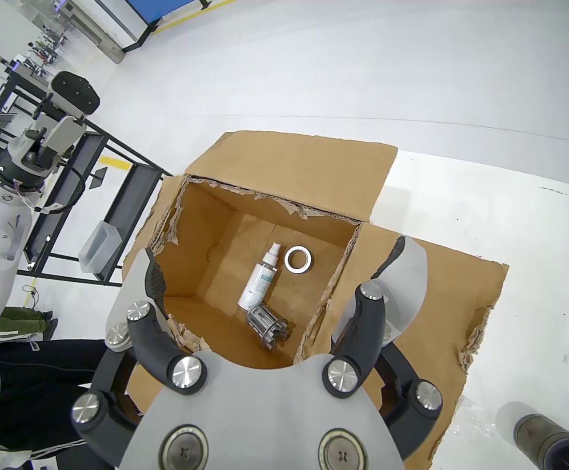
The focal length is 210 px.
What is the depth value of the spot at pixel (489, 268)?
Approximately 16.3 centimetres

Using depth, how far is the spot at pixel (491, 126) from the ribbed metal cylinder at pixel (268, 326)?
Approximately 129.2 centimetres

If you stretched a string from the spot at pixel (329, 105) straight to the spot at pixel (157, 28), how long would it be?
Approximately 360.9 centimetres

